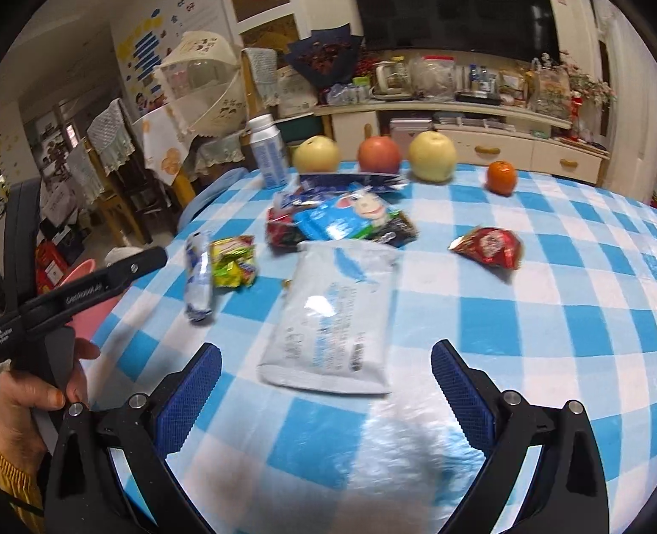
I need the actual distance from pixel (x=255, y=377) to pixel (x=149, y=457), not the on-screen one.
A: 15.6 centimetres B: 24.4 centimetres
A

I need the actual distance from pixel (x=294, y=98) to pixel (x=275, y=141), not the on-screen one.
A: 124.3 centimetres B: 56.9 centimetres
A

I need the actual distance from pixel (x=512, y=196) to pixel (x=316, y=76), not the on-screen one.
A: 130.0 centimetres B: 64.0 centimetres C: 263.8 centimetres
A

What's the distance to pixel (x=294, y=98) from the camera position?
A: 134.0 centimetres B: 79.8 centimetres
A

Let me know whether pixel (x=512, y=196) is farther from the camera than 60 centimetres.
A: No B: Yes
A

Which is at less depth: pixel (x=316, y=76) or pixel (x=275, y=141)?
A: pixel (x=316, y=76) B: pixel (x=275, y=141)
B

